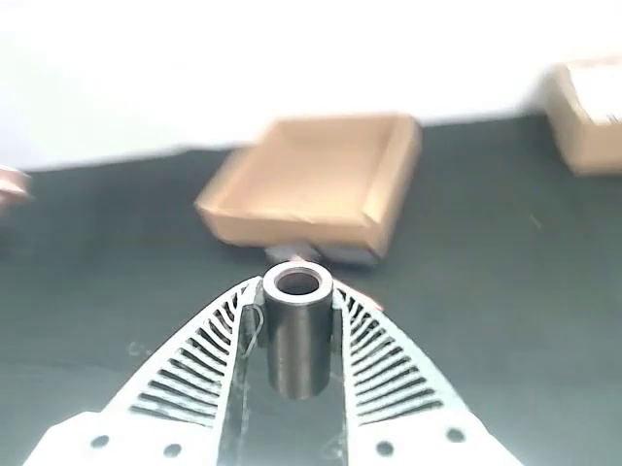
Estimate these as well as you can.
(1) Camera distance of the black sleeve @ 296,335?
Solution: 120 mm
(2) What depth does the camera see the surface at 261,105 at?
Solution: 509 mm
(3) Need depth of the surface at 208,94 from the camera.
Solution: 510 mm
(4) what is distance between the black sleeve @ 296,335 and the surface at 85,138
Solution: 567 mm
